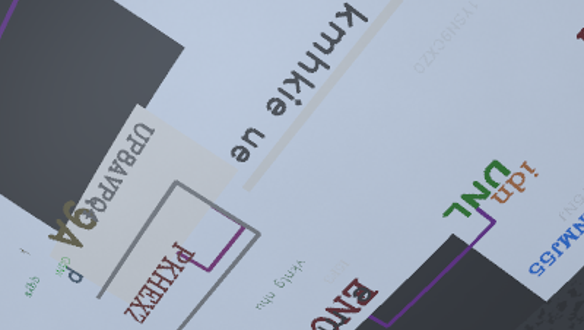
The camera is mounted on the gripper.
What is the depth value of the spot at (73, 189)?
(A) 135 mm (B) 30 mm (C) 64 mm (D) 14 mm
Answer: (A)
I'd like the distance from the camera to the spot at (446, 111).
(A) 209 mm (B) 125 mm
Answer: (B)
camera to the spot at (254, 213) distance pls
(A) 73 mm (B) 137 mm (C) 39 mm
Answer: (B)
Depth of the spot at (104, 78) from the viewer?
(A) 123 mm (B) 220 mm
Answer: (A)
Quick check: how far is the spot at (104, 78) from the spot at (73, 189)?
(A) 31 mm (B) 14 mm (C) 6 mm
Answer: (A)
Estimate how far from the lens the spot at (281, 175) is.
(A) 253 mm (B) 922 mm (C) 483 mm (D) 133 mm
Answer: (D)
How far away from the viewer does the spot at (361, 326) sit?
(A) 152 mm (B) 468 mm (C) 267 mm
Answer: (A)
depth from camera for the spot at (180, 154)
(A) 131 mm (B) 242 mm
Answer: (A)
